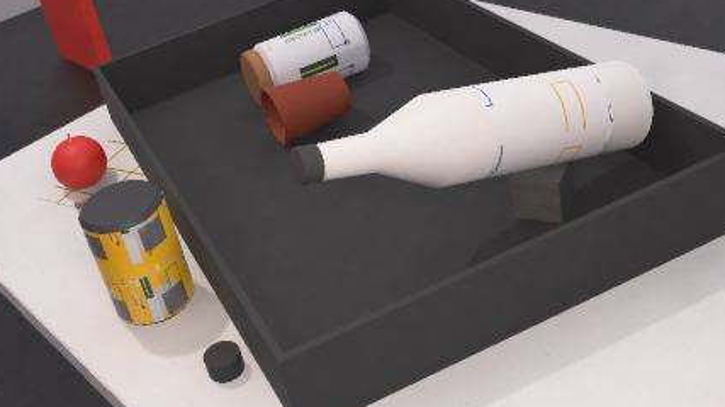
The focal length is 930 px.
> Distance of the cap at (224, 362) from the lens in millimeters? Format: JSON
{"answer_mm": 725}
> The bottle at (493, 129) is how far from the surface at (533, 41) in millimeters? Format: JSON
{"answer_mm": 252}
> What's nearer the camera in this picture, the jar at (308, 53) or the bottle at (493, 129)? Format: JSON
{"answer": "bottle"}
> If you measured from the camera, would the cup at (304, 105) or the surface at (224, 41) be closer? Format: JSON
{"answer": "cup at (304, 105)"}
> The surface at (2, 406) or the surface at (370, 328), which one's closer? Format: JSON
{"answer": "surface at (370, 328)"}
> Give the depth of the surface at (406, 87) relative to the camera. Report lengths in millimeters. Format: JSON
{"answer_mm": 1064}
> Find the distance between the surface at (345, 190) and the camera. Report lengths in millimeters. Format: JSON
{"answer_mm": 916}
